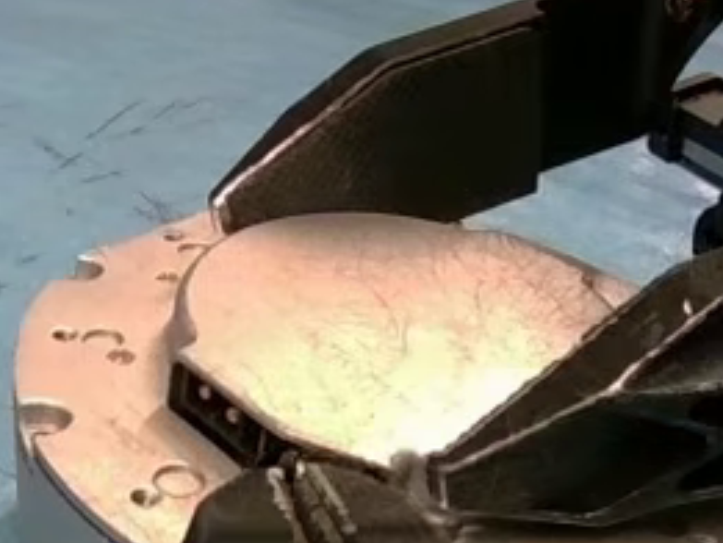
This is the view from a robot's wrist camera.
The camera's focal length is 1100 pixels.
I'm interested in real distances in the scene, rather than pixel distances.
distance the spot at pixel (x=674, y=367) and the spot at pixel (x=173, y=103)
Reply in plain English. From the spot at pixel (x=674, y=367) to the spot at pixel (x=173, y=103) it is 24.4 cm.
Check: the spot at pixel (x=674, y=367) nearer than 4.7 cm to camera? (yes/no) No
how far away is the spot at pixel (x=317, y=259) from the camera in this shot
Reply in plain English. The spot at pixel (x=317, y=259) lies at roughly 13.8 cm from the camera.
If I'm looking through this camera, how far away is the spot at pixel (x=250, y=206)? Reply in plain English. Along the camera's viewing axis, the spot at pixel (x=250, y=206) is 15.2 cm out.
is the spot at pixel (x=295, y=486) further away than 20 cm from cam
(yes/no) No
